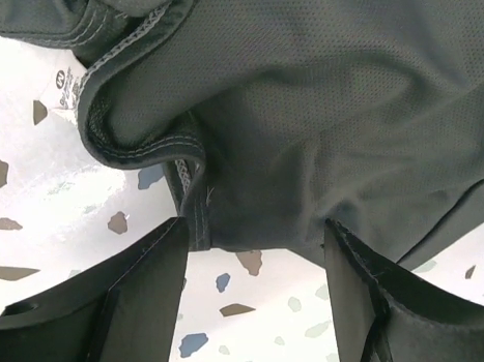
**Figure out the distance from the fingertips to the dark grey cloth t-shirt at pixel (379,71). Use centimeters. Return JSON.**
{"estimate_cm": 7}

